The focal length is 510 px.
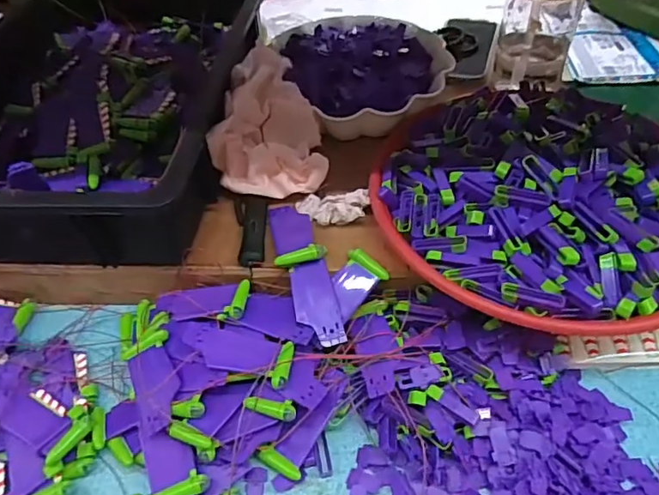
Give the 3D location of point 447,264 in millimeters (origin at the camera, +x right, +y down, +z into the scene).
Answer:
(100, 15, 431)

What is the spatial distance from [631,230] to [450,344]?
17.2 cm

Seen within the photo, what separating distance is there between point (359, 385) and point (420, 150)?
23.5 cm

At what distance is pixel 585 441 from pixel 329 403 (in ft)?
0.659

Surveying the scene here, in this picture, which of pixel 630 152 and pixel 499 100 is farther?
pixel 499 100

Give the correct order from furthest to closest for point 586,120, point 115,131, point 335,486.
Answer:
point 115,131 → point 586,120 → point 335,486

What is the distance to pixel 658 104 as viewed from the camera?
28.91 inches

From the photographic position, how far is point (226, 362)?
406 mm

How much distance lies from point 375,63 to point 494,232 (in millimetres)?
254

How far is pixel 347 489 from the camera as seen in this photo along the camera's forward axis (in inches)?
15.27

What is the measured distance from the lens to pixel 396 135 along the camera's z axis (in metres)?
0.507

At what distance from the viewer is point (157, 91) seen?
0.576m

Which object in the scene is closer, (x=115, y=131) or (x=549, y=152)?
(x=549, y=152)

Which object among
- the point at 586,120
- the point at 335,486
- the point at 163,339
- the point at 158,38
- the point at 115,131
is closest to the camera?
the point at 335,486

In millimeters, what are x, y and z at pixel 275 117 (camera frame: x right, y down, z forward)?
(-56, -135, 540)

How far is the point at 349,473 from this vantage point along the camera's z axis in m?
0.396

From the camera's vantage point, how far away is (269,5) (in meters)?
0.977

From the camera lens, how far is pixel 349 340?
17.20 inches

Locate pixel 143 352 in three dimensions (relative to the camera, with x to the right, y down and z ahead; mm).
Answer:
(-158, 89, 436)

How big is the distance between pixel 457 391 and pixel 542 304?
95 millimetres

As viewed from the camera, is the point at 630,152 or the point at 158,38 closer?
the point at 630,152

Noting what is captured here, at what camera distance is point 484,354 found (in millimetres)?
424

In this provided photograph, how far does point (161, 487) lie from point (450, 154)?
0.375m
